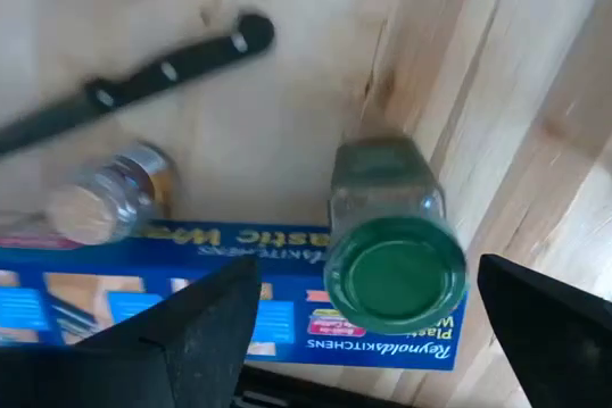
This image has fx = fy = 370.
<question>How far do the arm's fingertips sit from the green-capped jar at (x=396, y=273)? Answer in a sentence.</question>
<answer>The straight-line distance between the gripper tips and the green-capped jar at (x=396, y=273) is 0.3 inches.</answer>
